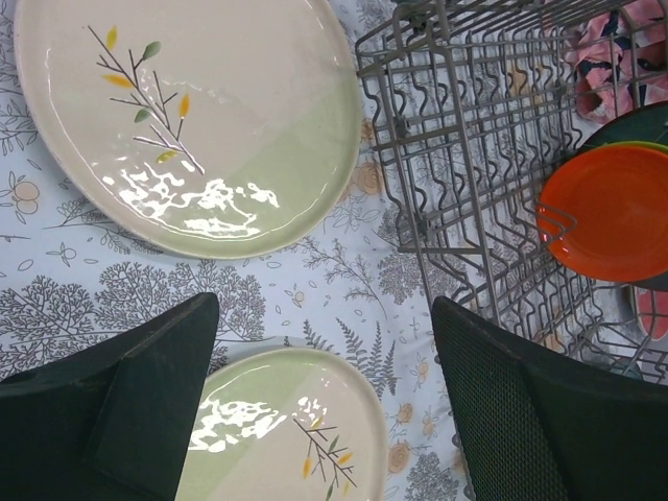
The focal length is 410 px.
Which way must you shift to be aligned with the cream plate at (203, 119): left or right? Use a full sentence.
Relative to the gripper, the cream plate at (203, 119) is on the left.
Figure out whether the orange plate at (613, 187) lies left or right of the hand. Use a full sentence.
The orange plate at (613, 187) is positioned to the gripper's right.
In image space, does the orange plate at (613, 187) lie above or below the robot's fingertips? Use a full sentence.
The orange plate at (613, 187) appears above the robot's fingertips in the picture.
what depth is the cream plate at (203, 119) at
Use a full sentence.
The camera depth at the cream plate at (203, 119) is 25.5 cm.
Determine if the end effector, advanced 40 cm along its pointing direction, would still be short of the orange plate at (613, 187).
nope
